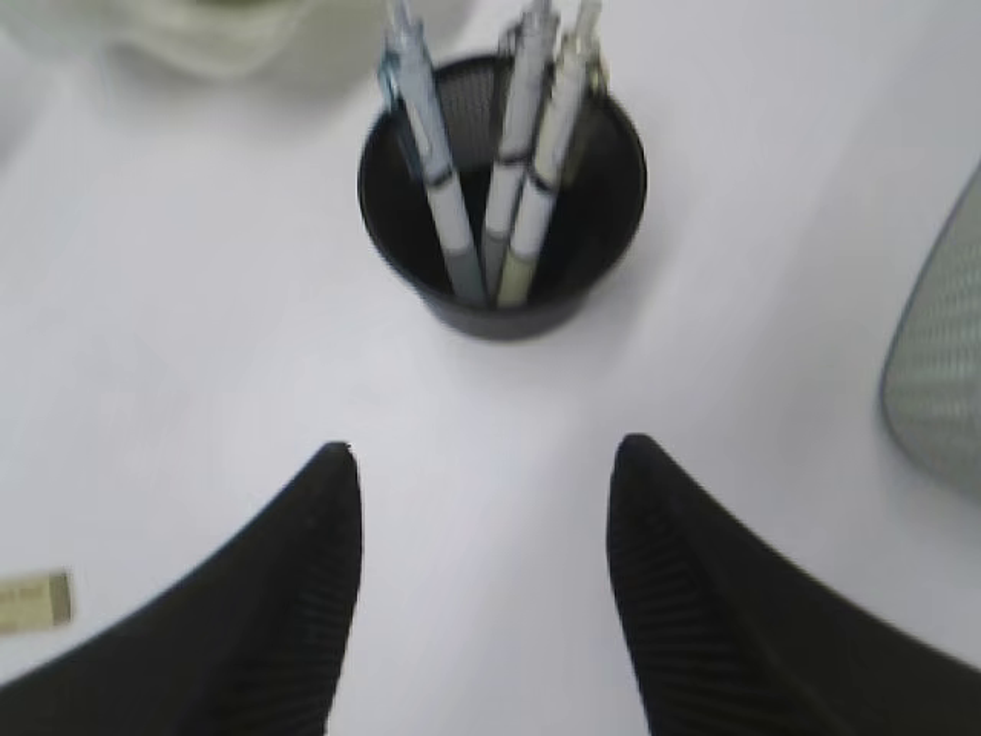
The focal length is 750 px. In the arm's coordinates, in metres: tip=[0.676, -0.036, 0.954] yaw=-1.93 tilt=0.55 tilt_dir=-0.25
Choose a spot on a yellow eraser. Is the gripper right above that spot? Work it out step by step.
Yellow eraser: pixel (36, 601)
Going straight down, the gripper lands at: (509, 458)
Offset right in the image ~ -0.182 m
Offset up in the image ~ -0.053 m
Image right, in the arm's axes = (cos(yaw), sin(yaw)) = (cos(-1.93), sin(-1.93)) = (-0.352, -0.936)
Image up, in the arm's axes = (-sin(yaw), cos(yaw)) = (0.936, -0.352)
Move = offset right * image right + offset up * image up = -0.182 * (-0.352, -0.936) + (-0.053) * (0.936, -0.352) = (0.014, 0.189) m
New position = tip + move = (0.676, -0.036) + (0.014, 0.189) = (0.690, 0.153) m
Distance to move = sqrt(0.014**2 + 0.189**2) = 0.190 m
Lined up (within 0.02 m)? 0.190 >= 0.02, so no
